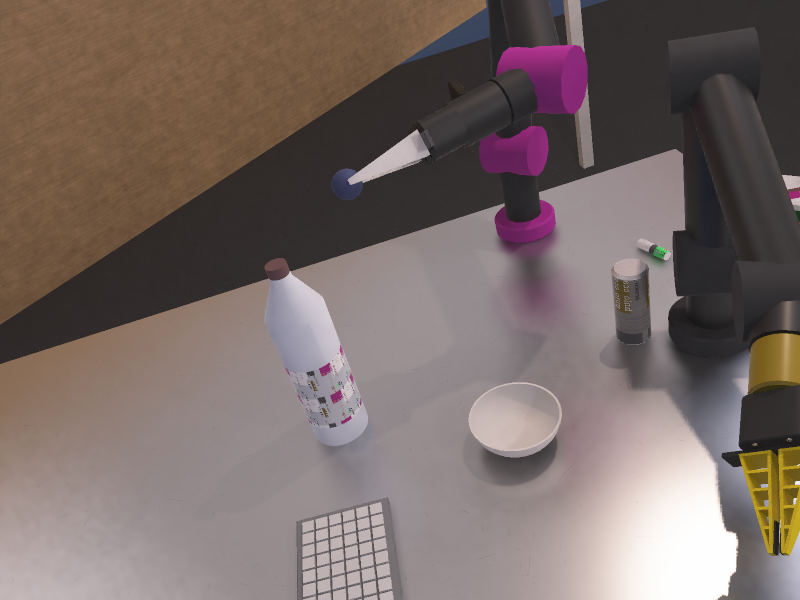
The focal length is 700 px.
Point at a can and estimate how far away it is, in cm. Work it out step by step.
Position in the image: (631, 301)
Edge pixels: (614, 302), (649, 300)
Size in pixels = sqrt((649 - 614)^2 + (302 - 300)^2) = 35 px
Physical size: about 5.0 cm
Depth = focal length * physical size / size in pixels = 700 * 5.0 / 35 = 100.0 cm
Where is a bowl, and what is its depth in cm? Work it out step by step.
Position in the image: (515, 419)
Edge pixels: (469, 419), (560, 419)
Size in pixels = 560 - 469 = 91 px
Physical size: about 12.7 cm
Depth = focal length * physical size / size in pixels = 700 * 12.7 / 91 = 97.7 cm
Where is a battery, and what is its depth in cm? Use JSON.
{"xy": [653, 249], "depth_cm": 124.7}
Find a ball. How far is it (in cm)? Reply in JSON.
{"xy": [345, 186], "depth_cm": 93.9}
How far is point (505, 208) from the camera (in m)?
1.403
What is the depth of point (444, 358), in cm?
117.1
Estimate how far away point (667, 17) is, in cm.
469.8
